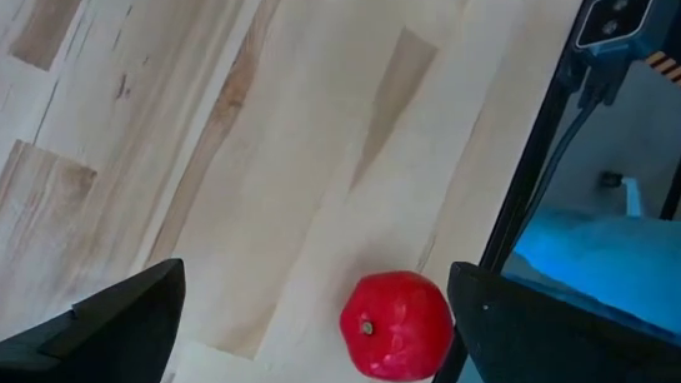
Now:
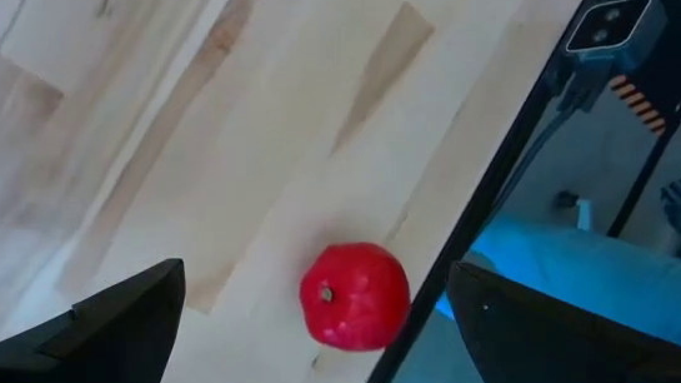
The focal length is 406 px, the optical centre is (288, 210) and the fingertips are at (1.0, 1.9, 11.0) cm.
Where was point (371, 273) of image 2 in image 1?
[409, 302]
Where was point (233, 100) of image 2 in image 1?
[251, 150]
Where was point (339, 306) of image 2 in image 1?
[381, 339]
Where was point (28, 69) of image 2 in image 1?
[62, 155]
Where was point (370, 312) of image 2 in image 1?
[413, 341]
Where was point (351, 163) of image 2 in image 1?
[374, 192]
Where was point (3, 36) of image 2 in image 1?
[37, 131]
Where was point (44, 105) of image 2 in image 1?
[79, 186]
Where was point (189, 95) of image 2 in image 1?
[210, 152]
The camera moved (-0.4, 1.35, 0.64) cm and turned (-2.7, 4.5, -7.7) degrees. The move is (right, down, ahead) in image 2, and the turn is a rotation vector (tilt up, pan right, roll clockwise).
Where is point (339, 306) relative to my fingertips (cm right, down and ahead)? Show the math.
Match in image 1: (381, 339)
Lens distortion: small
Corrected for the turn = (381, 339) rotated by (2.7, -4.5, 7.7) degrees = (331, 326)
Disparity in y = 326 - 306 = 20 px
Pixels from centre = 326 - 210 = 116 px
Depth = (focal length · move down - pixels from centre · move ahead) / disparity = (406 · 1.35 - 116 · 0.64) / 20 = (548.1 - 74.24) / 20 = 473.86 / 20 = 23.7 cm
Right of the camera = (x - centre x) · depth / focal length = (339 - 288) · 23.7 / 406 = 3.0 cm
Down from the camera = (y - centre y) · depth / focal length = (306 - 210) · 23.7 / 406 = 5.6 cm
Offset = (right, down, depth) - fingertips = (3.0, 5.6, 23.7) - (1.0, 1.9, 11.0) = (2.0, 3.7, 12.7) cm
Between the fingers? no
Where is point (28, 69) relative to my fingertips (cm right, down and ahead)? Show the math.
Match in image 1: (62, 155)
Lens distortion: small
Corrected for the turn = (62, 155) rotated by (2.7, -4.5, 7.7) degrees = (27, 98)
Disparity in y = 98 - 69 = 29 px
Pixels from centre = 98 - 210 = -112 px
Depth = (focal length · move down - pixels from centre · move ahead) / disparity = (406 · 1.35 - (-112) · 0.64) / 29 = (548.1 - (-71.68)) / 29 = 619.78 / 29 = 21.4 cm
Right of the camera ≈ -13.9 cm
Down from the camera ≈ -7.5 cm
Offset = (right, down, depth) - fingertips = (-13.9, -7.5, 21.4) - (1.0, 1.9, 11.0) = (-14.9, -9.4, 10.4) cm
Between the fingers? no
